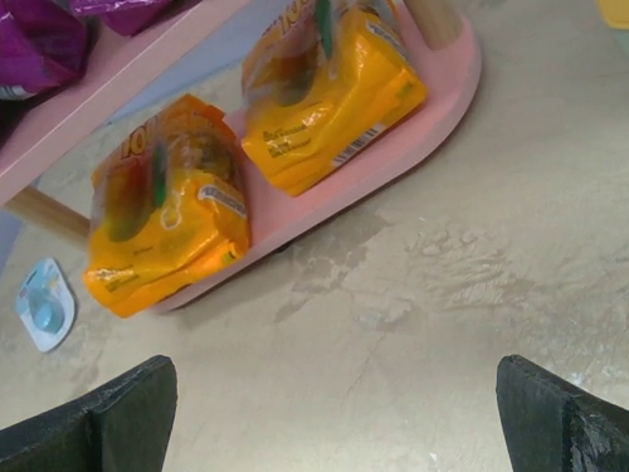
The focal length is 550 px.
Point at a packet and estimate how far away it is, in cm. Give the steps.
Position in the image: (170, 229)
Edges: (90, 240), (238, 164)
Size in pixels = √((238 − 90)² + (240 − 164)²) = 166 px
Actual size ≈ 13.6 cm
Depth = focal length × actual size ÷ size in pixels = 550 × 13.6 ÷ 166 = 45.1 cm
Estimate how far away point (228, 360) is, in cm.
44.4
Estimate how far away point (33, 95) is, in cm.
32.9
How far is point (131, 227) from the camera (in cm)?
44.5
